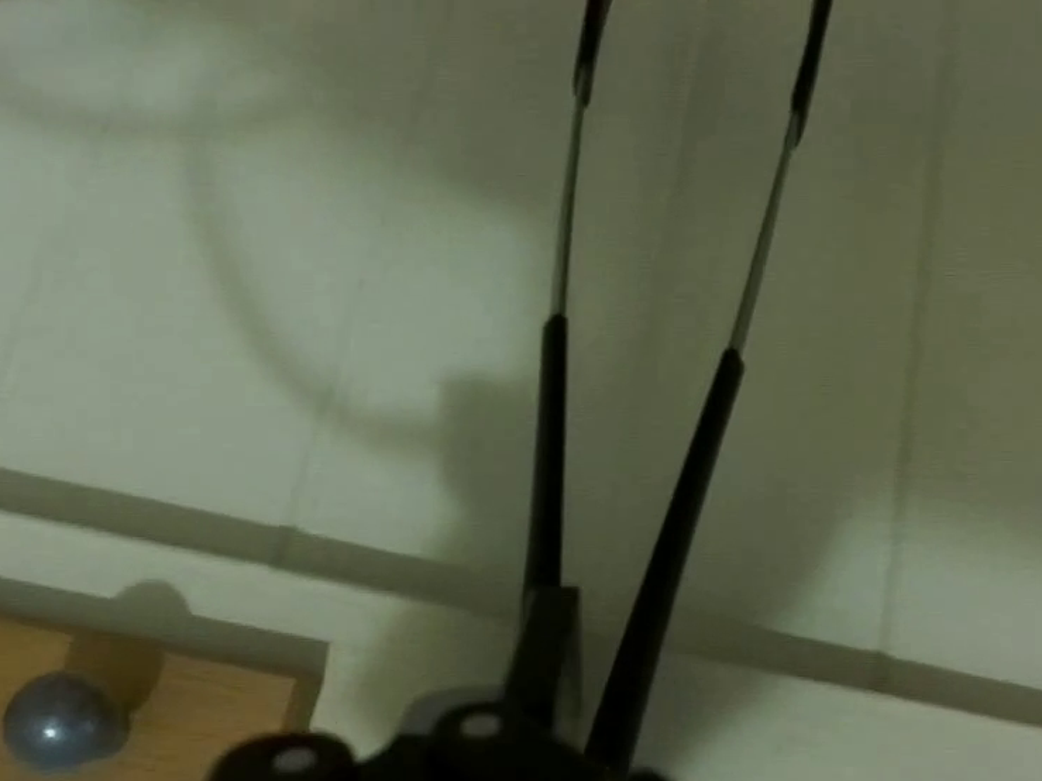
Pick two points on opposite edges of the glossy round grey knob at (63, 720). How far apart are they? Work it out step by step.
True size ≈ 1.8 cm
Opposite edges: (49, 674), (77, 764)
Size in pixels = √((77 - 49)² + (764 - 674)²) = 94 px
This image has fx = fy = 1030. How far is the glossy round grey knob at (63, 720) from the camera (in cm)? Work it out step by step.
Depth = focal length × true size / size in pixels = 1030 × 1.8 / 94 = 19.7 cm
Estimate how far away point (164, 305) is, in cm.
29.1
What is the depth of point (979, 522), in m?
0.314
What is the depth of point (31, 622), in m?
0.228
